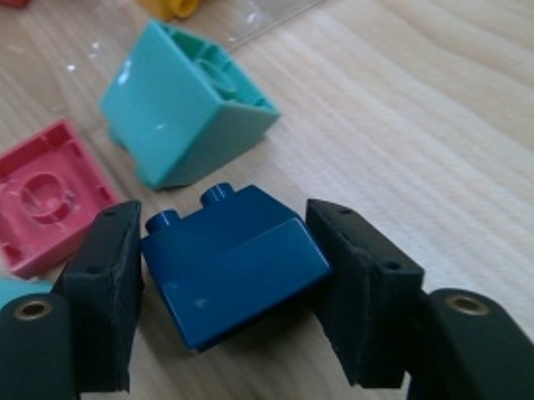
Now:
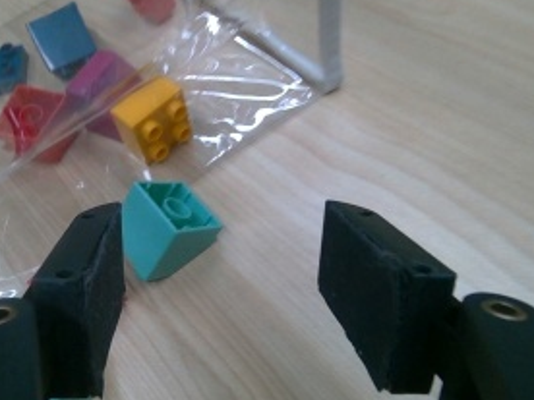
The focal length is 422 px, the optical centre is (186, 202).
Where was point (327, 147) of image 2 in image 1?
[434, 19]
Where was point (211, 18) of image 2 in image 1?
out of view
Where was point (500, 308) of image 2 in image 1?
on the gripper
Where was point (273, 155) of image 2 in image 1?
[353, 24]
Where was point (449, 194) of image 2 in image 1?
out of view
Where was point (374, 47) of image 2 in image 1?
out of view
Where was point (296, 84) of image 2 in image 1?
out of view
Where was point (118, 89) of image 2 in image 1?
out of view
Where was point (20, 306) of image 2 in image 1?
on the gripper
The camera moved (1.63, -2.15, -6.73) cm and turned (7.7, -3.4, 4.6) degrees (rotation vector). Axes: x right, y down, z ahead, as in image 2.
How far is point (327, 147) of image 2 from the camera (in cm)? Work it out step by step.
In image 1: (434, 19)
Lens distortion: small
With the camera's turn undone = (434, 19) rotated by (-7.7, 3.4, -4.6) degrees = (442, 58)
Disparity in x = 442 - 327 = 115 px
Pixels from centre = 442 - 186 = 256 px
Depth = (focal length * move right - pixels from centre * move ahead) / disparity = (422 * 1.63 - 256 * (-6.73)) / 115 = (687.86 - (-1722.88)) / 115 = 2410.74 / 115 = 21.0 cm
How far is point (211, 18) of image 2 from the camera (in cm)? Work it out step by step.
In image 1: out of view, so can't triangulate
Depth ≈ 26.6 cm
